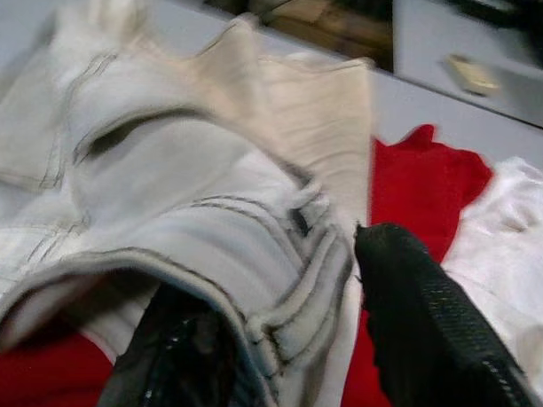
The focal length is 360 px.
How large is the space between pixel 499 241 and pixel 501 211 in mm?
48

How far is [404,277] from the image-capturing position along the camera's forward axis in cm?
7.0

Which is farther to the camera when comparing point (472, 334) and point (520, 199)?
point (520, 199)

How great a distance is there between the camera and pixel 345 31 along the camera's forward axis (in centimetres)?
104.3

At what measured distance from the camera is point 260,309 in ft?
0.214

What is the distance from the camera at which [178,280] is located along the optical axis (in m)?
0.061

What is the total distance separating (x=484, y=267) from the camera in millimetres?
268

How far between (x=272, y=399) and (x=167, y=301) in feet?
0.082

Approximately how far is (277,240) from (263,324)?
2.3 cm

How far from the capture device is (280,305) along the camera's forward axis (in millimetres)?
70

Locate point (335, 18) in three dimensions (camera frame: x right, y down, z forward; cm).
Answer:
(20.0, -57.4, 109.8)

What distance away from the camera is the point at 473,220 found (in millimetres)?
306

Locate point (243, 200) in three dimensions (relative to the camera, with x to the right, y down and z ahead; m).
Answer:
(-0.007, -0.001, 0.087)

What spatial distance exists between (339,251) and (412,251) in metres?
0.025

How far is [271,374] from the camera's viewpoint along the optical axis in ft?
0.205

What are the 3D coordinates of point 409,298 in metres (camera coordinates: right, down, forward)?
(0.026, 0.018, 0.066)

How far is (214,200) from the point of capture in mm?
83

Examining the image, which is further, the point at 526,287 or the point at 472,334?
the point at 526,287
